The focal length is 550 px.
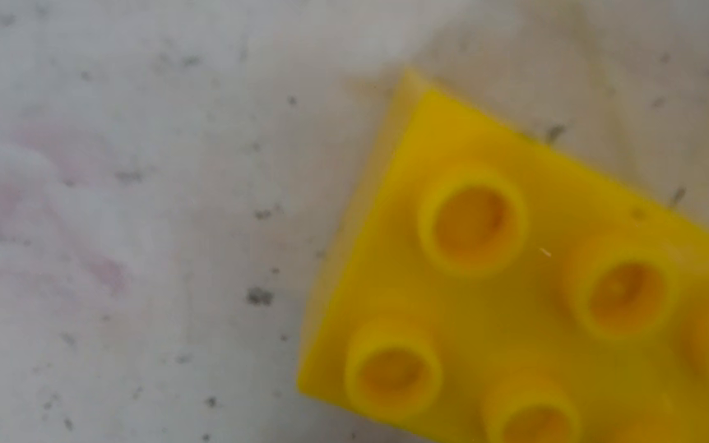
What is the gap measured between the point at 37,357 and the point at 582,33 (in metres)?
0.081

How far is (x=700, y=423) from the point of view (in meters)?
0.059

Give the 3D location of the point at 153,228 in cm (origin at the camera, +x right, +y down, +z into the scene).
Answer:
(-2.6, 0.1, 7.2)

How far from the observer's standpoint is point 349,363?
0.054 m

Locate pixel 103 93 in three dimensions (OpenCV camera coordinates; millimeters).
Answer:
(-29, -14, 67)

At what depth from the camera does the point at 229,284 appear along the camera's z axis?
7.5 centimetres

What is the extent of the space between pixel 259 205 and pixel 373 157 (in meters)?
0.016

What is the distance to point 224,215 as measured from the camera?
2.82 inches

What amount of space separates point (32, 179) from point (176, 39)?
0.081 ft

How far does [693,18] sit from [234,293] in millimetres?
64

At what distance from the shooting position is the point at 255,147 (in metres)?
0.069

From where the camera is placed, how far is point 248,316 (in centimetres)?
7.6

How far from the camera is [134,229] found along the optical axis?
0.072 meters

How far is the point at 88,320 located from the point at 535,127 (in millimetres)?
64

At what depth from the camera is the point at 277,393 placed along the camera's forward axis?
0.264 feet

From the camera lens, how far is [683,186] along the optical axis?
0.234ft

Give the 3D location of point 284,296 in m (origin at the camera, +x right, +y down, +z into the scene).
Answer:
(-0.009, 0.010, 0.075)
